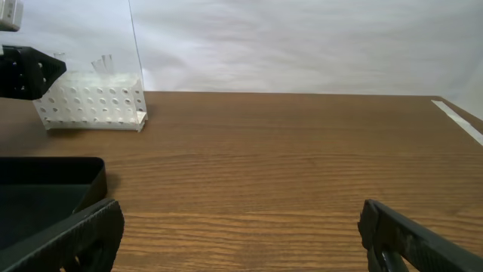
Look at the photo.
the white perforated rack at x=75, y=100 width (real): 101 millimetres
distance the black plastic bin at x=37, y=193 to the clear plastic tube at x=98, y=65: 358 millimetres
